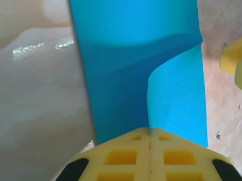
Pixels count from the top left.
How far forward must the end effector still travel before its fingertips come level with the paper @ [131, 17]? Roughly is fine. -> 40 millimeters
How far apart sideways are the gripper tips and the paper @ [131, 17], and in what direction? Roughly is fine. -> 10 millimeters to the left
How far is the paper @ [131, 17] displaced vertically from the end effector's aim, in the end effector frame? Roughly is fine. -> 47 millimeters up
